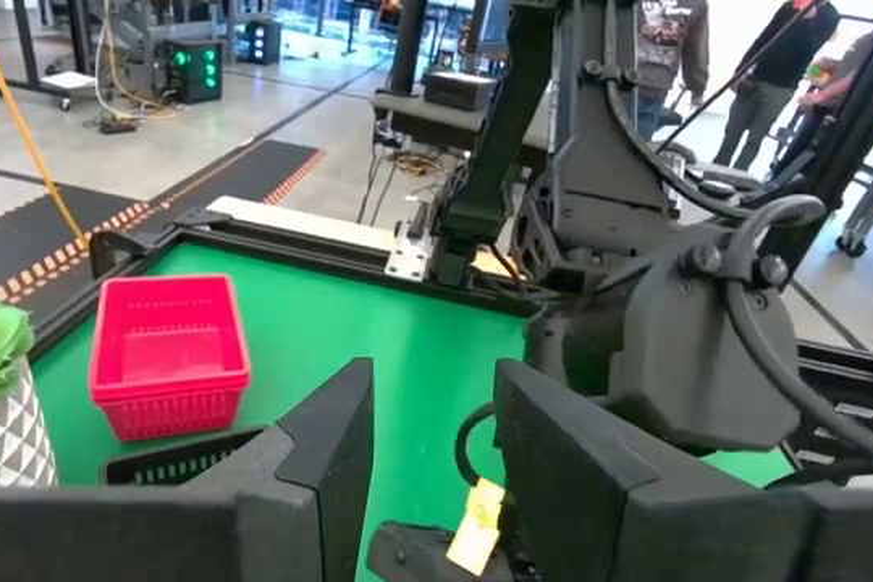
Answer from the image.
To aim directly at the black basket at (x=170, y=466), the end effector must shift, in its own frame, down.
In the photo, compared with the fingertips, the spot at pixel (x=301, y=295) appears higher.
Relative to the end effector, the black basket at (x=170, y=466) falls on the left.
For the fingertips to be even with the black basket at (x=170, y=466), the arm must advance 0.194 meters.
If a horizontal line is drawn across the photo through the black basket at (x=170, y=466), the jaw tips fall above it.
